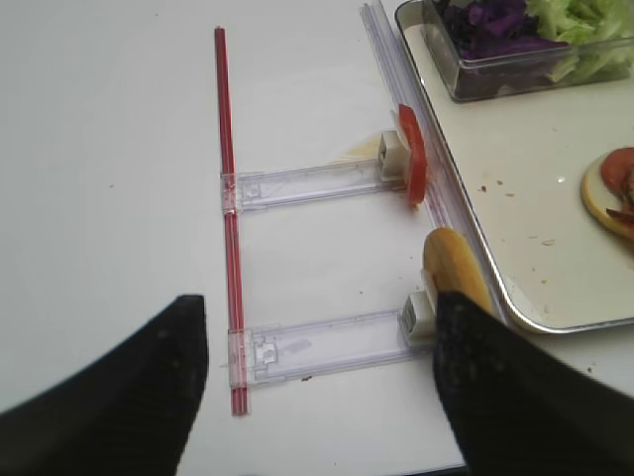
the tomato slice at 417,178 ahead of fingertips along the approach axis: 23.9 cm
required lateral move for the tomato slice at 417,178: right
